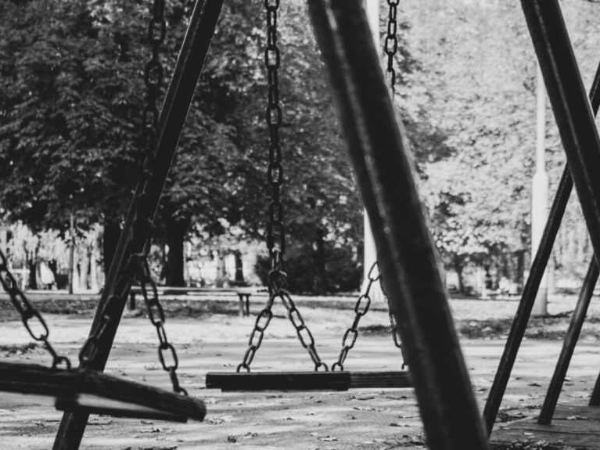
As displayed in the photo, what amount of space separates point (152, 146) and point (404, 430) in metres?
3.10

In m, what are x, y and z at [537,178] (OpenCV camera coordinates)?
(4.10, -0.80, 17.90)

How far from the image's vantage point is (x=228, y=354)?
1236 cm

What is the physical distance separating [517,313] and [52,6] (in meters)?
22.0

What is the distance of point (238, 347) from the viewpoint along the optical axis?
13482 millimetres

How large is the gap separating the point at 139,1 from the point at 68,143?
3853mm

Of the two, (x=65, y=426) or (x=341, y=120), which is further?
(x=65, y=426)

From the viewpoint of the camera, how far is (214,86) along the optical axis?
25.7m

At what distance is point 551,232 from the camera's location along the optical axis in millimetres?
5300

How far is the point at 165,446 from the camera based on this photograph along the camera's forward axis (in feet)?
18.4

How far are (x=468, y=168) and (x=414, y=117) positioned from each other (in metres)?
2.57

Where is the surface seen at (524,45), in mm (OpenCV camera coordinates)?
(6028, -4832, 27818)

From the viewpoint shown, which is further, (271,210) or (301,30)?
(301,30)

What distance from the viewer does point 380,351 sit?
513 inches

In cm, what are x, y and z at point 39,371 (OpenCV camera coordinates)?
(-63, 35, 254)

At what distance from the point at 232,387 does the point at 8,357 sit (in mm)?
8366

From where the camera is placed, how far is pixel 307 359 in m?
11.7

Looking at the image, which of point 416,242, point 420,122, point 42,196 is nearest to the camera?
point 416,242

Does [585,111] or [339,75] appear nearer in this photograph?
[339,75]

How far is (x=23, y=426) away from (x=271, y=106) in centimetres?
325

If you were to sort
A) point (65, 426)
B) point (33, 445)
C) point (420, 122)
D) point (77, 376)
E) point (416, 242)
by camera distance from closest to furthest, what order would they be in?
point (416, 242) → point (77, 376) → point (65, 426) → point (33, 445) → point (420, 122)

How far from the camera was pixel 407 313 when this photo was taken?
1786mm

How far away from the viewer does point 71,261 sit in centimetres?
3310
